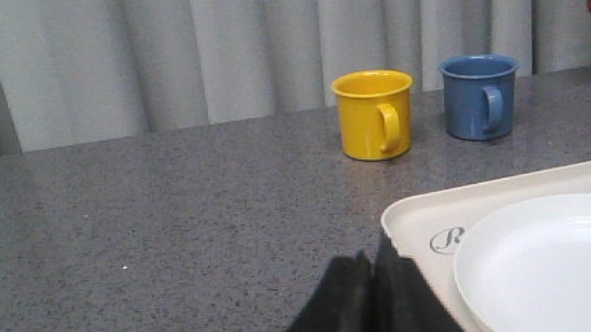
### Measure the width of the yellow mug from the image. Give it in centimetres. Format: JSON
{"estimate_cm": 6.7}

